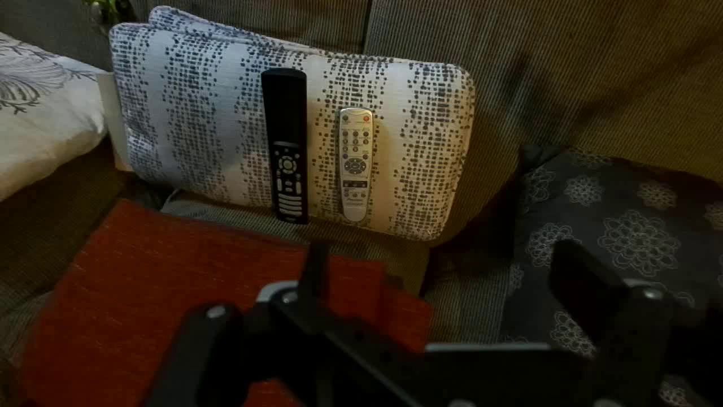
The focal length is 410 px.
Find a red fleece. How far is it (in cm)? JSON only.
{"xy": [170, 288], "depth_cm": 55.5}
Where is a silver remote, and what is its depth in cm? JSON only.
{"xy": [356, 164], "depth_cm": 57.9}
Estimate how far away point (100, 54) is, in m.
0.81
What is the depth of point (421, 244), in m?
0.79
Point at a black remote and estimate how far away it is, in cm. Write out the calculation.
Pixel: (286, 152)
Edges: (283, 68), (285, 221)
Size in the image = sqrt((285 - 283)**2 + (221 - 68)**2) = 153 px
Physical size ~ 22.8 cm
Depth = focal length * physical size / size in the image = 410 * 22.8 / 153 = 61.1 cm
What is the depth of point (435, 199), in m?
0.61
